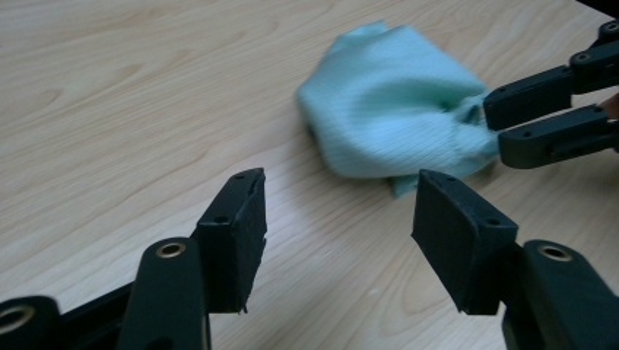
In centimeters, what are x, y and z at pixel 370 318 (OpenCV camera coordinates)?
(2.7, 6.3, 13.9)

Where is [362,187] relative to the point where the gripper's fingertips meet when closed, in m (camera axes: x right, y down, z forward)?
(0.020, -0.001, 0.066)

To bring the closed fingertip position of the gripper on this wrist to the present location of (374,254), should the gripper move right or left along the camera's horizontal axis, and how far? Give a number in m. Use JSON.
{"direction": "right", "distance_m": 0.022}

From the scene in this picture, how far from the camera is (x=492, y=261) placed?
0.209 ft

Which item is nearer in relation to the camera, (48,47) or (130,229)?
(130,229)

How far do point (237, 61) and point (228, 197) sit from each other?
177 mm

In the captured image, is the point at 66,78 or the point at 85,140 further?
the point at 66,78

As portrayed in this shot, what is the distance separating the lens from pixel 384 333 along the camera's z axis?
0.447 feet

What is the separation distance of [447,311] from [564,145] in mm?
93

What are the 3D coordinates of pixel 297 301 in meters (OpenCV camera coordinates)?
(-0.006, 0.056, 0.140)

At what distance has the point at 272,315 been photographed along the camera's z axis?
13.5 cm

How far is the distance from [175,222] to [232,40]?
0.160 metres

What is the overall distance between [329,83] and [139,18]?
0.194m

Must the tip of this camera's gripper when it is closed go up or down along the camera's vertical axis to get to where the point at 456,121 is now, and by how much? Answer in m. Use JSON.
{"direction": "up", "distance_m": 0.035}

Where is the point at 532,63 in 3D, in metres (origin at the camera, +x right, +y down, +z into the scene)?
(0.197, -0.100, 0.279)

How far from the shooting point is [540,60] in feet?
0.931

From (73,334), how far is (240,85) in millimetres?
183

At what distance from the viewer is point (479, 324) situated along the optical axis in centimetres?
14.3

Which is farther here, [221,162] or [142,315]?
[221,162]

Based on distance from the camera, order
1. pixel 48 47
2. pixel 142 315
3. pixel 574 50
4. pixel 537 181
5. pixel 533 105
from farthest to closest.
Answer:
pixel 574 50 → pixel 48 47 → pixel 537 181 → pixel 533 105 → pixel 142 315

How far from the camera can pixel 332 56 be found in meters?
0.182

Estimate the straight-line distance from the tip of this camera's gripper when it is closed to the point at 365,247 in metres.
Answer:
0.056

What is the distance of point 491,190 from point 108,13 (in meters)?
0.308

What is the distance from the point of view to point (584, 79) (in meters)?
0.160

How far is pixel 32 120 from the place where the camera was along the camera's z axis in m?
0.181

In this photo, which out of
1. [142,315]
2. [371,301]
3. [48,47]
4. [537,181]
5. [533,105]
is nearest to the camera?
[142,315]

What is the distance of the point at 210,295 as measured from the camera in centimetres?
7.4
